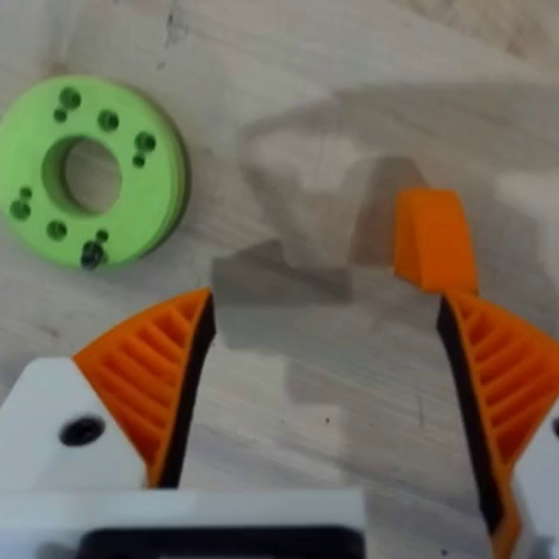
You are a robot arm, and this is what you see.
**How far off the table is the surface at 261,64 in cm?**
0.0 centimetres

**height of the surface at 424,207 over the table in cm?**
3.7 centimetres

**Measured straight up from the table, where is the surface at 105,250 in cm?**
2.0 centimetres

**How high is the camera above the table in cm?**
28.4 centimetres

